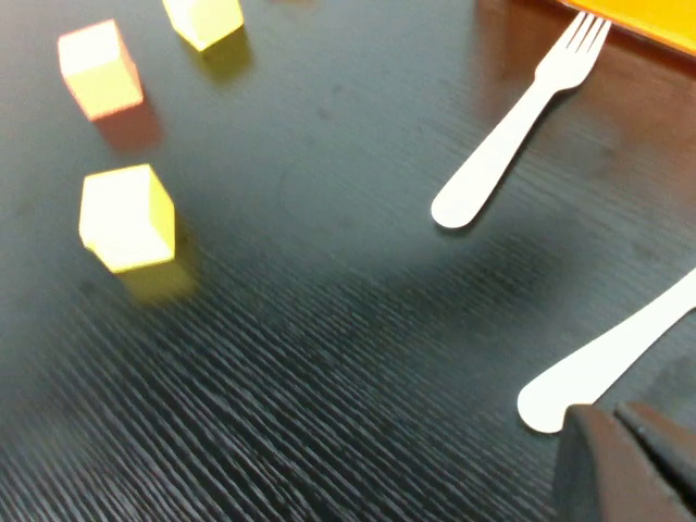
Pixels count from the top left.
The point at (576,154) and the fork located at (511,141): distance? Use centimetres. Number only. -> 3.4
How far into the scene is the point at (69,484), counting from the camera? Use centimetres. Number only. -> 29.8
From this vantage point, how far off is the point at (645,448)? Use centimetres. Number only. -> 9.7
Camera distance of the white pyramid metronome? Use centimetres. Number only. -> not in the image
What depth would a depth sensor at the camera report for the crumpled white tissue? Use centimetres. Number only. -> crumpled white tissue not found
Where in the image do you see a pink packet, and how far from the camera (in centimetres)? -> no pink packet in this image
